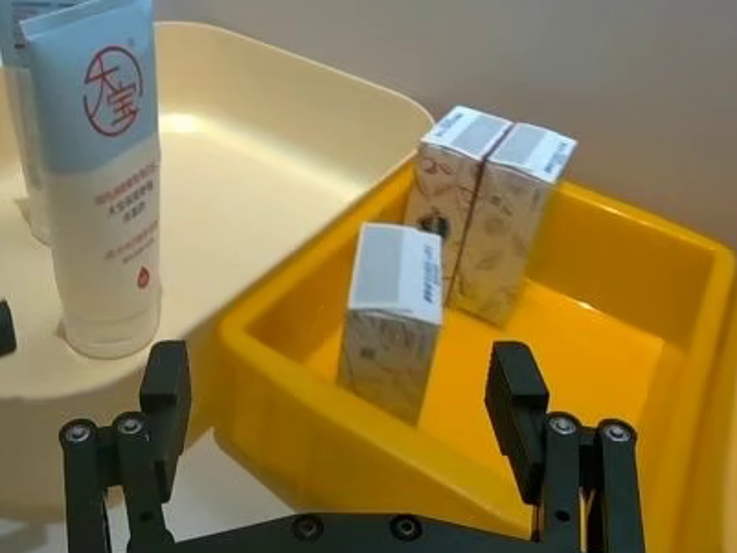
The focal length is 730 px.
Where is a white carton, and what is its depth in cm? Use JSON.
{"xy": [394, 304], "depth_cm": 26.2}
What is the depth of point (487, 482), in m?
0.239
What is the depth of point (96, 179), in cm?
30.3
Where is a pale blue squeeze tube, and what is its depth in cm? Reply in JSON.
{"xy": [92, 50], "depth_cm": 28.7}
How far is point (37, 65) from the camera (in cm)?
27.1
